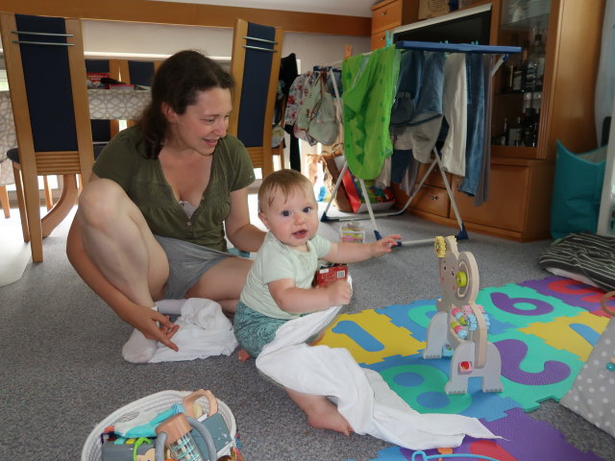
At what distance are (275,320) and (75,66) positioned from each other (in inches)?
61.6

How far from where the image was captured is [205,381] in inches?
42.4

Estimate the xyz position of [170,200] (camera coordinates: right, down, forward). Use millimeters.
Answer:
(-370, -82, 1232)

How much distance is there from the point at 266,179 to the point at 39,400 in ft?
2.31

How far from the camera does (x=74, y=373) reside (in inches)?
44.4

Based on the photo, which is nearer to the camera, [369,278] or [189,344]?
[189,344]

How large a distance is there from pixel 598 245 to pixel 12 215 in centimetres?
352

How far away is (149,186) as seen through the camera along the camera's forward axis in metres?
1.21

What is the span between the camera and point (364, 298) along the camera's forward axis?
1590 millimetres

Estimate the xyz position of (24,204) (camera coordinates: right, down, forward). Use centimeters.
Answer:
(-150, -14, 242)

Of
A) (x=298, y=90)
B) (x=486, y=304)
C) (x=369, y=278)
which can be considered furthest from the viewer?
(x=298, y=90)

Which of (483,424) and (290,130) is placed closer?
(483,424)

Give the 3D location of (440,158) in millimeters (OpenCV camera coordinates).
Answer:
(713, -384, 2445)

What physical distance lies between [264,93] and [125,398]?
5.34ft

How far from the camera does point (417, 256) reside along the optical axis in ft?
6.86

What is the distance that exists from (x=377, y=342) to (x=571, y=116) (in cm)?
177

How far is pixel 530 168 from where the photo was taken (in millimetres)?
2256

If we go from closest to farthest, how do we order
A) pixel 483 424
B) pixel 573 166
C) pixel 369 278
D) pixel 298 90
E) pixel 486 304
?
pixel 483 424 < pixel 486 304 < pixel 369 278 < pixel 573 166 < pixel 298 90

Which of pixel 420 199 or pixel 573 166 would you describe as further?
pixel 420 199

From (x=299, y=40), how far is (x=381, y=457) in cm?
395

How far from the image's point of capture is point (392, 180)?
2639 mm

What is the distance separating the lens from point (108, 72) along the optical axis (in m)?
3.19

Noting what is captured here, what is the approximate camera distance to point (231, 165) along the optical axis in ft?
4.37
